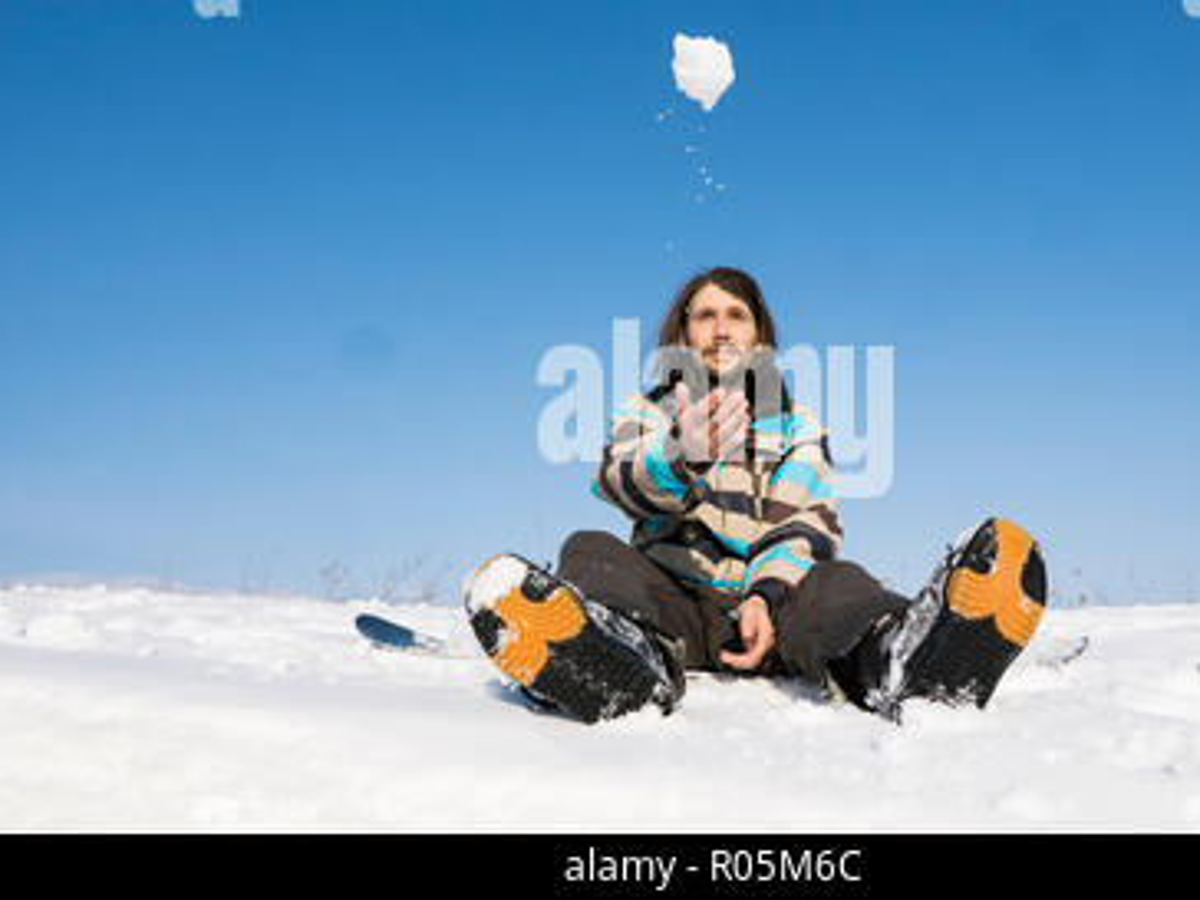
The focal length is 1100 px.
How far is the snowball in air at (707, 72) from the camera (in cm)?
381.4
